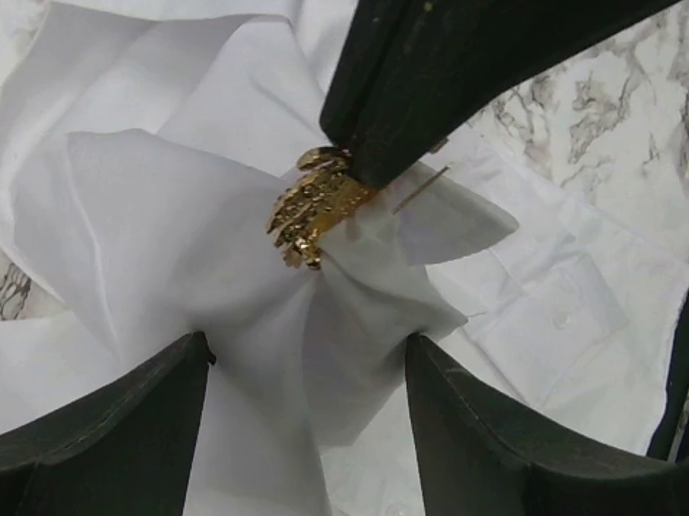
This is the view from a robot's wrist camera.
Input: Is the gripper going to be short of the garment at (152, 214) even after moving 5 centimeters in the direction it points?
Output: nope
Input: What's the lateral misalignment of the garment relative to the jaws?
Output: 4.1 centimeters left
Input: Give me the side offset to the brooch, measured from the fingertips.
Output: 0.4 centimeters right
